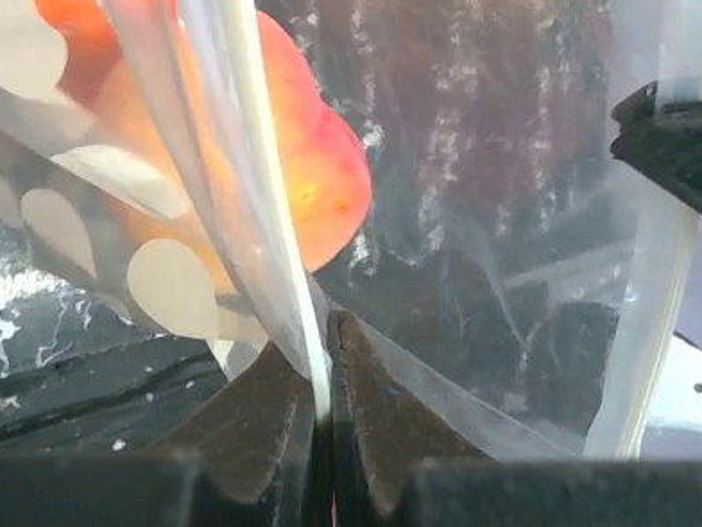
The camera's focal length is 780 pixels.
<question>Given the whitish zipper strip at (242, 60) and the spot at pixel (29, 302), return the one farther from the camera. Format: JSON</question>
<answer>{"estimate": "spot at pixel (29, 302)"}</answer>
